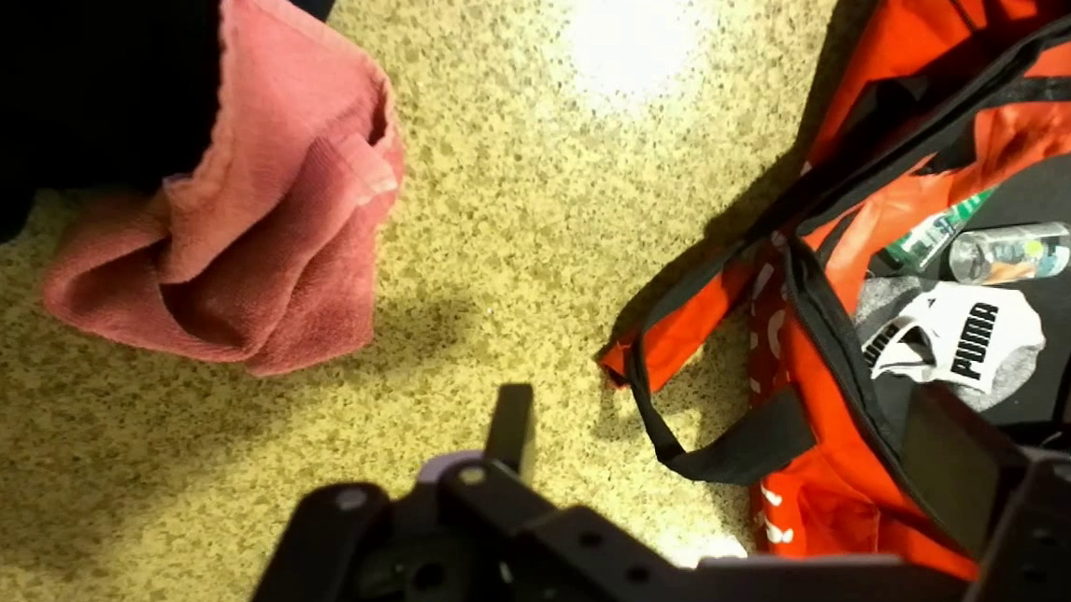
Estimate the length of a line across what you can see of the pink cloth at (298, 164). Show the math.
Physical size ≈ 16.4 cm
Edges: (175, 352), (369, 58)
Apparent size = √((369 - 175)² + (352 - 58)²) = 352 px
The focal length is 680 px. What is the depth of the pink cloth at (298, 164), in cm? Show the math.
Distance from the camera = focal length × physical size / apparent size = 680 × 16.4 / 352 = 31.7 cm
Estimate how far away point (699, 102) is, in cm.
39.3
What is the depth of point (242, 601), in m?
0.428
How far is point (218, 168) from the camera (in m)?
0.258
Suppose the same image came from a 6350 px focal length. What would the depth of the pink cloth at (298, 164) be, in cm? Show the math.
Distance from the camera = focal length × physical size / apparent size = 6350 × 16.4 / 352 = 295.9 cm
